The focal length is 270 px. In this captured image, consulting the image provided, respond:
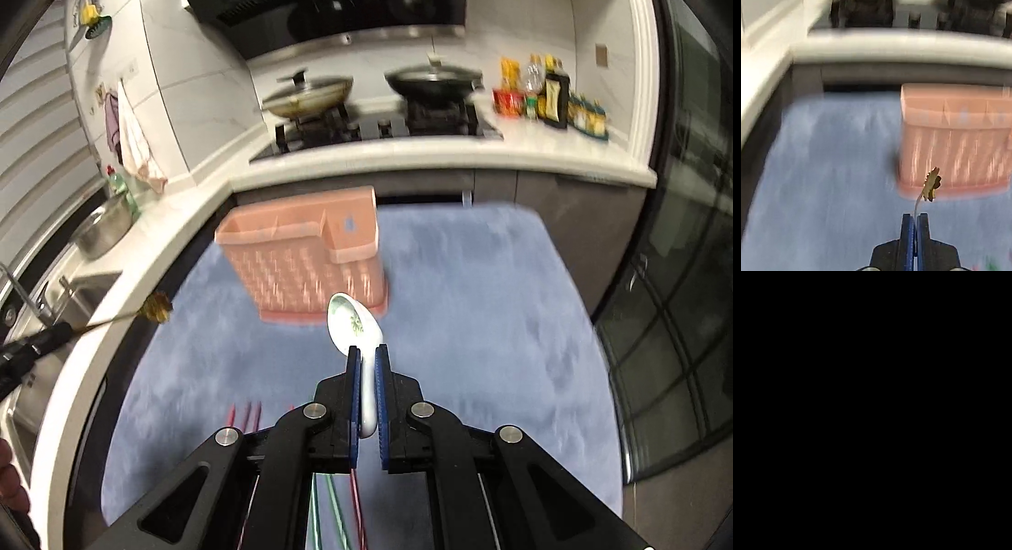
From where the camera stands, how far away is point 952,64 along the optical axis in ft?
2.43

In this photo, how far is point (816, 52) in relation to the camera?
28.12 inches

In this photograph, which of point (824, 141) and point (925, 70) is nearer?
point (824, 141)

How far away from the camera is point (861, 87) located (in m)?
0.80

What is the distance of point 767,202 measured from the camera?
1.293ft

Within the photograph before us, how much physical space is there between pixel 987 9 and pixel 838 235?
90.8cm

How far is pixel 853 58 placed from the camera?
0.73 meters

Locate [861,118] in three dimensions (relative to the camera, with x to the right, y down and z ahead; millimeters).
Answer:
(-31, -34, 543)

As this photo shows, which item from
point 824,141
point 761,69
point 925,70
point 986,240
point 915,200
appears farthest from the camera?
point 925,70

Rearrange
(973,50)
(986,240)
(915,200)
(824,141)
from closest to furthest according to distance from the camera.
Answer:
(986,240)
(915,200)
(824,141)
(973,50)

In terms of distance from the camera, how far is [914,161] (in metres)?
0.36

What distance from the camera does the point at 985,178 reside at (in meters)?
0.38

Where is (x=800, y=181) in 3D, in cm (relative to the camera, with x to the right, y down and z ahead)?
(-12.4, 7.2, 42.6)

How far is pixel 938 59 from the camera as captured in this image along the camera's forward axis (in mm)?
725

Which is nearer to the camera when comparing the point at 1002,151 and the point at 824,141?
the point at 1002,151

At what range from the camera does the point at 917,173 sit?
371 millimetres

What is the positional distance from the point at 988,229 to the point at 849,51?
564mm

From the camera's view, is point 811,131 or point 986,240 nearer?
point 986,240

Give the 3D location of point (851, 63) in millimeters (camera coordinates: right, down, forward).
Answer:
(-72, -203, 749)

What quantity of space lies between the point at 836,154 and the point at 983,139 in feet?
0.83

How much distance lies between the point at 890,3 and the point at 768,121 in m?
0.63

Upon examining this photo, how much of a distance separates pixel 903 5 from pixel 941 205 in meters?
0.92

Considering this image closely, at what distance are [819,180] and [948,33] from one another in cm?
61.2
